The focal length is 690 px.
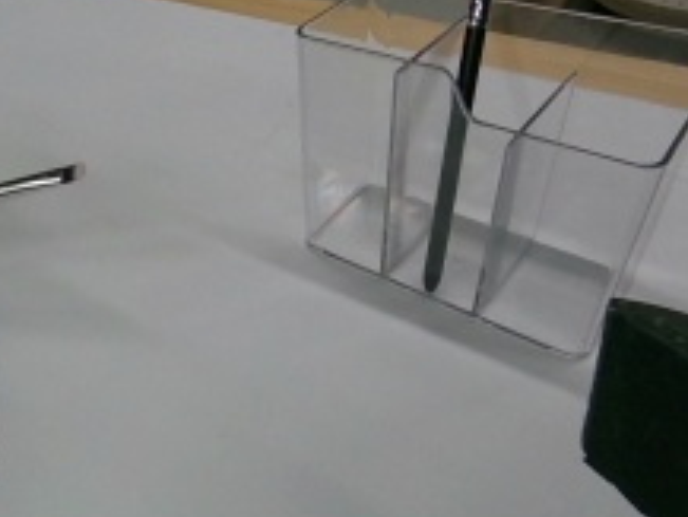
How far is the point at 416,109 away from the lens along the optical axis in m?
0.243

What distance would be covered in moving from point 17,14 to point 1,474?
1.486ft

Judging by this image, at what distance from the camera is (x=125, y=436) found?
23.8cm

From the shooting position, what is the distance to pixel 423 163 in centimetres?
25.5

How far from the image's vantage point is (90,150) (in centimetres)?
38.3

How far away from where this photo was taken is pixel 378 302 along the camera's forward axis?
292mm

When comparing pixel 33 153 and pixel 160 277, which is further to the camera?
pixel 33 153

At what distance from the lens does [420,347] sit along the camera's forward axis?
0.902 feet

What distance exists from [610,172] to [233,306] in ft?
0.490

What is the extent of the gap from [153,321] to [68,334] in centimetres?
3.7

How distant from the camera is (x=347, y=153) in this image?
271 mm

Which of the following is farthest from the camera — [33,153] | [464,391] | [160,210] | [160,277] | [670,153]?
[33,153]

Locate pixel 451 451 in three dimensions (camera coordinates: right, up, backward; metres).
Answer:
(0.035, -0.065, -0.239)

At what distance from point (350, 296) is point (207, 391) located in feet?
0.247

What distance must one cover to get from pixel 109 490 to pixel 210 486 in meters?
0.035

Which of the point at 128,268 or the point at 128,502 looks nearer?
the point at 128,502

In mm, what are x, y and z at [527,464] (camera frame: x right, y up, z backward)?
(59, -68, -237)

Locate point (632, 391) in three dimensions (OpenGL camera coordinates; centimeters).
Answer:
(3.7, -1.7, -9.6)

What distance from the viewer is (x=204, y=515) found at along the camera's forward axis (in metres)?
0.217

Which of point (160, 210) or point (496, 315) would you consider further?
point (160, 210)

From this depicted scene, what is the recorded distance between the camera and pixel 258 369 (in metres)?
0.263

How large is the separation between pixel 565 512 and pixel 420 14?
190mm

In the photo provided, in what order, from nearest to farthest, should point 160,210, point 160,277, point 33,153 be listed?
1. point 160,277
2. point 160,210
3. point 33,153
